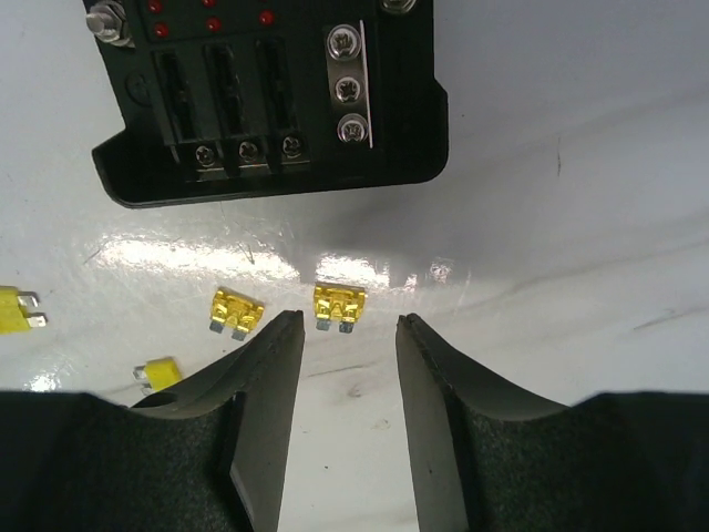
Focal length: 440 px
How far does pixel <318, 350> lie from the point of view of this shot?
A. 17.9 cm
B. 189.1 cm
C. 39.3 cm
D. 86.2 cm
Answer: A
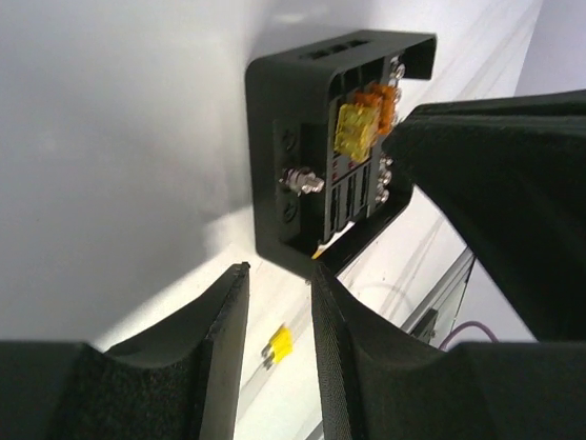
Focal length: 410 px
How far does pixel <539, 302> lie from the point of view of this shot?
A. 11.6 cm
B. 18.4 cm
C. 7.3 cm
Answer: A
